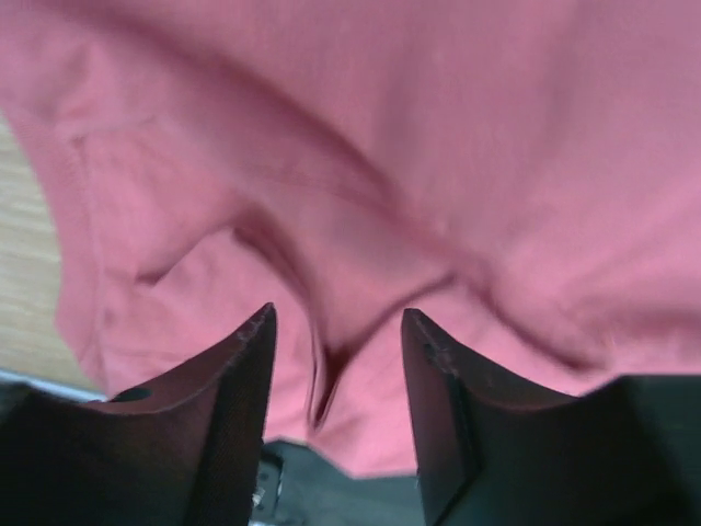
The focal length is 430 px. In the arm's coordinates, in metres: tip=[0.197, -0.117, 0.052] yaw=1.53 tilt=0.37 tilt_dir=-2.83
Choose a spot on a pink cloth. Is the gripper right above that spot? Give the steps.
Pink cloth: at (480, 163)
Where the gripper would land: (354, 263)
Error right in the image ~ 0.044 m
Error up in the image ~ 0.047 m
Image right, in the arm's axes = (cos(yaw), sin(yaw)) = (cos(1.53), sin(1.53)) = (0.041, 0.999)
Image up, in the arm's axes = (-sin(yaw), cos(yaw)) = (-0.999, 0.041)
Move = error right * image right + error up * image up = 0.044 * (0.041, 0.999) + 0.047 * (-0.999, 0.041) = (-0.045, 0.046) m
Goal = tip + move = (0.197, -0.117) + (-0.045, 0.046) = (0.152, -0.071) m
Length of the move = sqrt((-0.045)**2 + 0.046**2) = 0.064 m
Lined up (within 0.02 m)? 0.064 >= 0.02, so no
